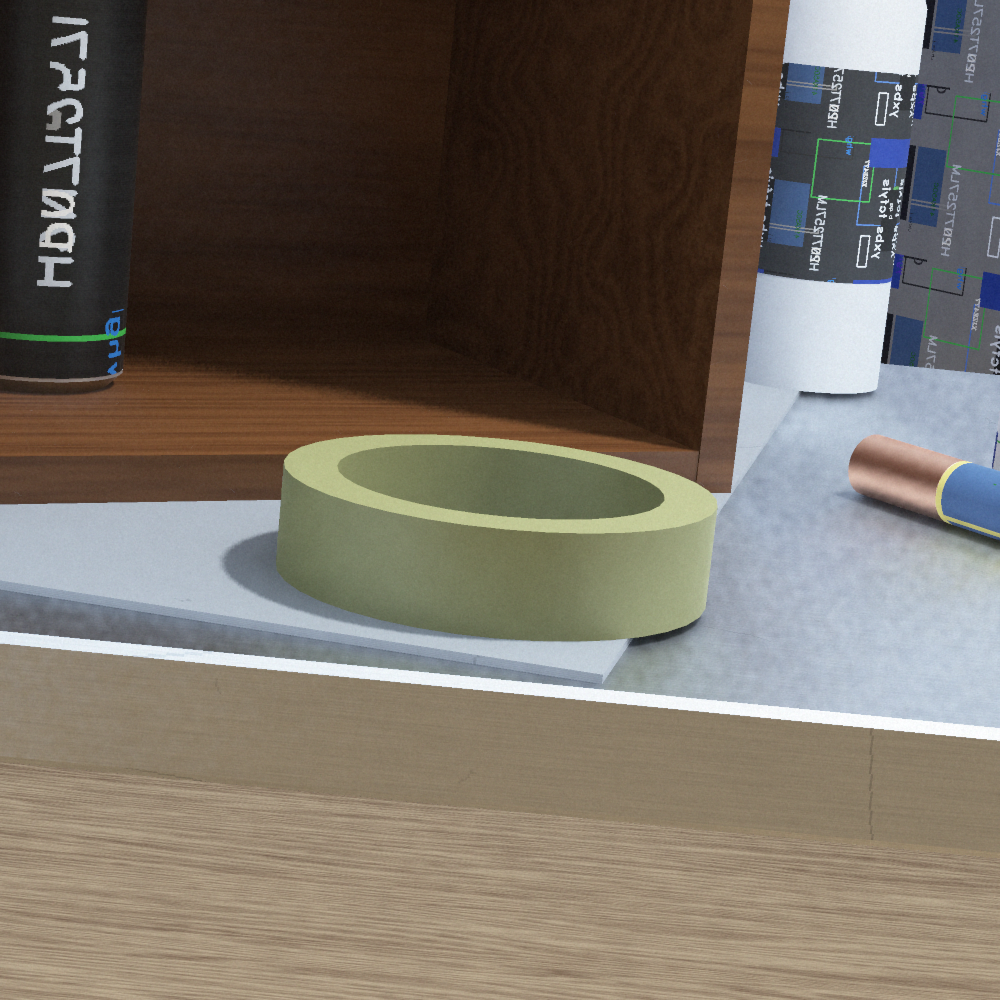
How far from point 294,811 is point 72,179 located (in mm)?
1896

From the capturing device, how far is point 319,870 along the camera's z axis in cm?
237.1

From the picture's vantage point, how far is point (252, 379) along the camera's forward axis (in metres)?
0.74

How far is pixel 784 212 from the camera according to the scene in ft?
2.91

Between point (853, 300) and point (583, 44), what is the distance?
0.609ft

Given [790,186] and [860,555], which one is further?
[790,186]

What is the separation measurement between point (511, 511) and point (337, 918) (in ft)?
5.55

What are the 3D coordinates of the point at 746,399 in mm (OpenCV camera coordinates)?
(86, -35, 868)

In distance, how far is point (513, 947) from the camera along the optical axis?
87.95 inches

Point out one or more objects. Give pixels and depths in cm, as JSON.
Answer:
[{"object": "battery", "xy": [928, 483], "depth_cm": 70.1}]

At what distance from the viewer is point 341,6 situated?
807 millimetres

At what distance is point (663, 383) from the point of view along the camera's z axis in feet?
2.35

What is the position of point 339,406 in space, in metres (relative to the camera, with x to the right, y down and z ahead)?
(-0.046, -0.027, 0.713)

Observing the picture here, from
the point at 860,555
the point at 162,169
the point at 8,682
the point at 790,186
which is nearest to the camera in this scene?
the point at 8,682

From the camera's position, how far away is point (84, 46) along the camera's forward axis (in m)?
0.67

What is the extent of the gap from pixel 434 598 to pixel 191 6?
0.32 metres

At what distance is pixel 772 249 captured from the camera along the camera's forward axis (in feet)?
2.93

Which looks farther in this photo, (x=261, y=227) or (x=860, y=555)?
(x=261, y=227)
